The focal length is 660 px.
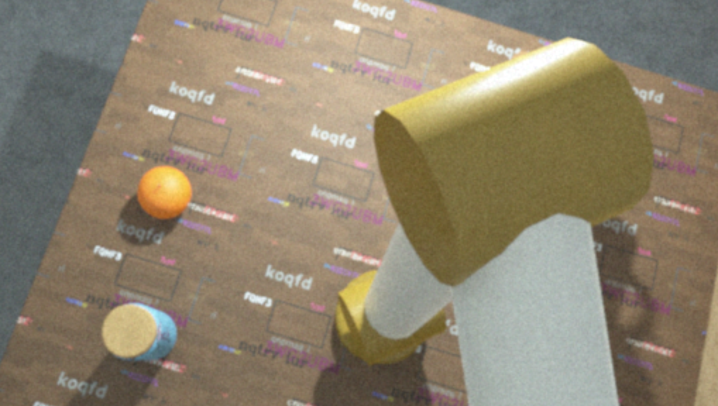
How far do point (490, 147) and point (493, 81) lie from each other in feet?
0.13

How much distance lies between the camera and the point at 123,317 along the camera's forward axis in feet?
2.46

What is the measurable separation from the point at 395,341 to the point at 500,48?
0.51 metres

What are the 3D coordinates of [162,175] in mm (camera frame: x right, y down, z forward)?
(-260, -36, 874)

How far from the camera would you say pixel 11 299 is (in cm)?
161.2

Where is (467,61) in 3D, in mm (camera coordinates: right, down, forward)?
(166, -217, 1029)

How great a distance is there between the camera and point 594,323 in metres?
0.32

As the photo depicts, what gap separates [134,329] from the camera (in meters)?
0.75

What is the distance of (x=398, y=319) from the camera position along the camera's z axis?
0.65m

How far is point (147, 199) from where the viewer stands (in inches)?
34.18

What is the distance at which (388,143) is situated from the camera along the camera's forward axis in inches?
13.38

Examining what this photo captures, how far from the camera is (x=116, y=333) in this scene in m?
0.74

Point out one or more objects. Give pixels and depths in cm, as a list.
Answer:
- jar (138, 333): 74.8 cm
